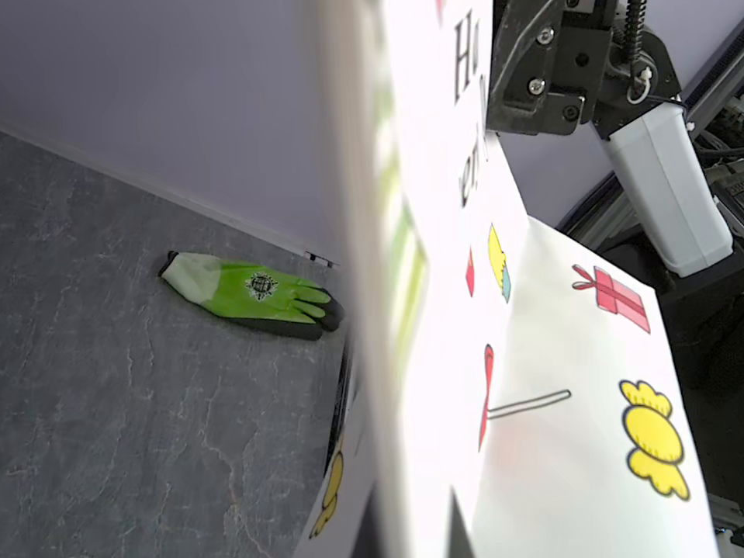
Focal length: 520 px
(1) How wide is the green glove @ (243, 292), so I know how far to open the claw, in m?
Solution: That'd be about 0.080 m.
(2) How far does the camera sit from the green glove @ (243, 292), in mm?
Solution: About 681 mm.
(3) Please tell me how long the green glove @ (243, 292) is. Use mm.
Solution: It's 238 mm long.
